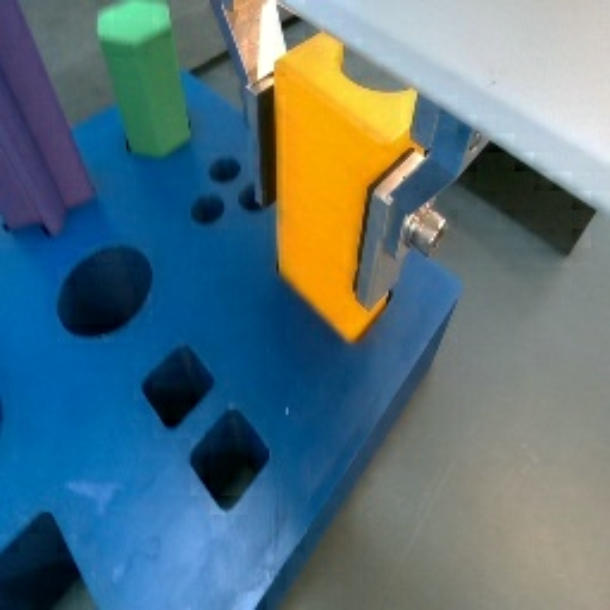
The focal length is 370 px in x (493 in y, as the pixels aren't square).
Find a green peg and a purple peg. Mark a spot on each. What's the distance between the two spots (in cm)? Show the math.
Green peg: at (141, 75), depth ≈ 18.6 cm
Purple peg: at (34, 132), depth ≈ 16.2 cm
Difference in the image plane ≈ 4.8 cm
Depth difference = 18.6 - 16.2 = 2.4 cm
Distance = √(difference in the image plane² + depth difference²) = √(4.8² + 2.4²) = 5.4 cm
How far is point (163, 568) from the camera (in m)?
0.12
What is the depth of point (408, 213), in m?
0.10
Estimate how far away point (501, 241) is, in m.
0.26
